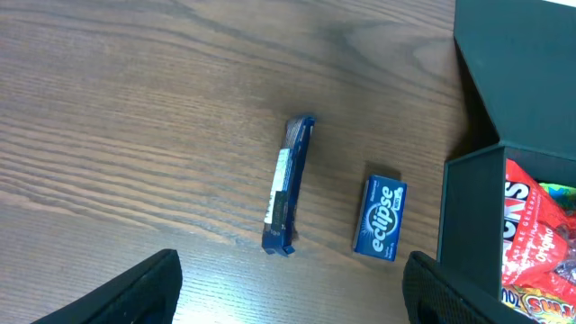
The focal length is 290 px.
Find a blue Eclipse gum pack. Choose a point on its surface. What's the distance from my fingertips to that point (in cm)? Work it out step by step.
Where the fingertips would meet: pixel (287, 266), depth ≈ 9.5 cm
Blue Eclipse gum pack: pixel (376, 238), depth ≈ 27.5 cm
Ahead = object depth - fingertip depth = 27.5 - 9.5 = 18.0 cm
Right of the fingertips ≈ 8.3 cm
Down from the fingertips ≈ 3.7 cm
Total distance = √(ahead² + right² + down²) = √(18.0² + 8.3² + 3.7²) = 20.2 cm
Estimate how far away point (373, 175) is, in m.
0.311
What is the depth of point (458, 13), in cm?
35.9
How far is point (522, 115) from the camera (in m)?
0.264
